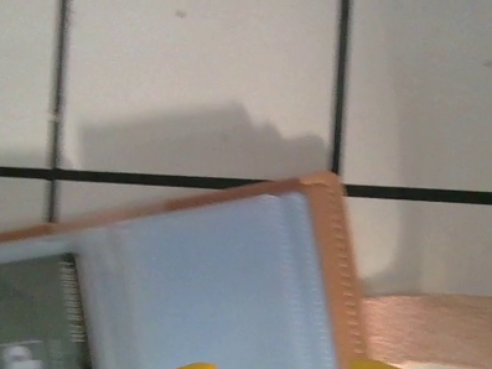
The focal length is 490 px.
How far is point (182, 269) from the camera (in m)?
0.16
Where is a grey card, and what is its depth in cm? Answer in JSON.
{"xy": [9, 326], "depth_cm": 16.7}
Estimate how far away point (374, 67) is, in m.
0.15
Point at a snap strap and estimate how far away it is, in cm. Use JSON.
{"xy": [455, 332], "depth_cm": 14.6}
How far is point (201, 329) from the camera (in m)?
0.16
